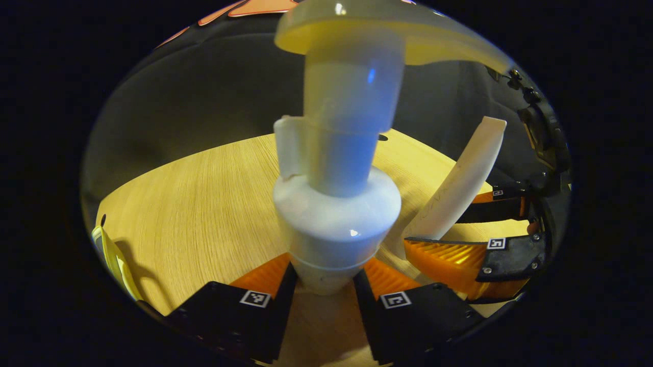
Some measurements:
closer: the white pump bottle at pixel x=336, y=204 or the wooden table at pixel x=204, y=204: white pump bottle
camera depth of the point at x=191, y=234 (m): 0.138
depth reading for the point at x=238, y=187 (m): 0.214
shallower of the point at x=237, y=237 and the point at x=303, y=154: point at x=303, y=154
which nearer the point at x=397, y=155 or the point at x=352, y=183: point at x=352, y=183
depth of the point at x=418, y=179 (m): 0.263
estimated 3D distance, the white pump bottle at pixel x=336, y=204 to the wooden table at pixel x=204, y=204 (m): 0.210
